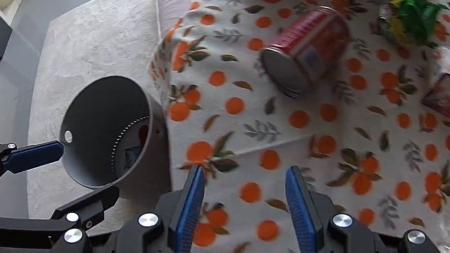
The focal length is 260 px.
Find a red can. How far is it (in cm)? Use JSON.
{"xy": [303, 52], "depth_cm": 22.6}
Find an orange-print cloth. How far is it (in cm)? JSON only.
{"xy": [360, 136], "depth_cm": 25.1}
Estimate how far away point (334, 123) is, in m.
0.260
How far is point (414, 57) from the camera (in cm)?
28.8
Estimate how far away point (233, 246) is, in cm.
21.7
